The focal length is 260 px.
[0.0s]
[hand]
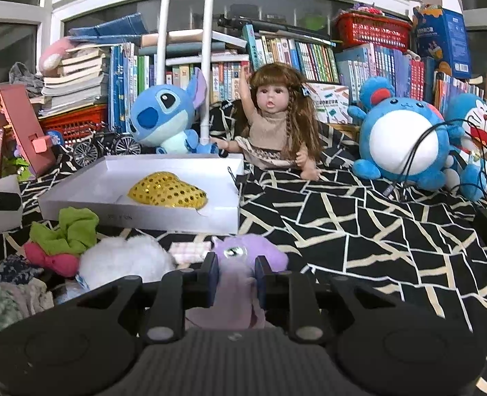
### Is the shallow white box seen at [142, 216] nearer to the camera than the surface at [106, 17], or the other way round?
shallow white box seen at [142, 216]

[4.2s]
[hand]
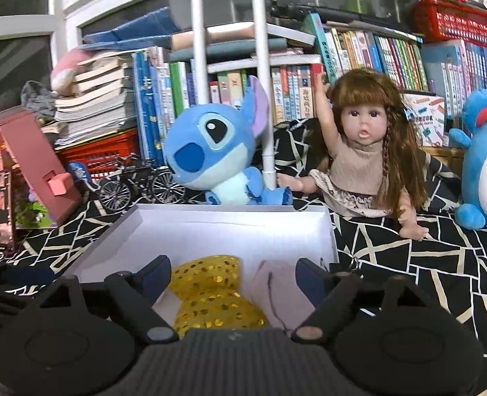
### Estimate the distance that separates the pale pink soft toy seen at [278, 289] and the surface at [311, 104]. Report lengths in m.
0.351

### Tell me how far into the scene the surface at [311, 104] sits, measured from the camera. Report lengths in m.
0.437

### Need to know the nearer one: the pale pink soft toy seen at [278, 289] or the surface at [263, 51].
pale pink soft toy seen at [278, 289]

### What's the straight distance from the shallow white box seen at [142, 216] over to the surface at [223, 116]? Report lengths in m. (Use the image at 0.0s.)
0.372

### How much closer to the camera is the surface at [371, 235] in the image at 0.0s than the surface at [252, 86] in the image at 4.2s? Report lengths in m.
0.076

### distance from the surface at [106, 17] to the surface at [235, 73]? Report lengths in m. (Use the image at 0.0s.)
0.581

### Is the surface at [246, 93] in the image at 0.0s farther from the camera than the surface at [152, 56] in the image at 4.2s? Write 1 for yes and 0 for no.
1

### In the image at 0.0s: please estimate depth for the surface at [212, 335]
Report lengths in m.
0.060

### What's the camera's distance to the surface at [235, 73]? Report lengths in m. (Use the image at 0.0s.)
0.577

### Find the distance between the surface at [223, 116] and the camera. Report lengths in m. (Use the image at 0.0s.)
0.585

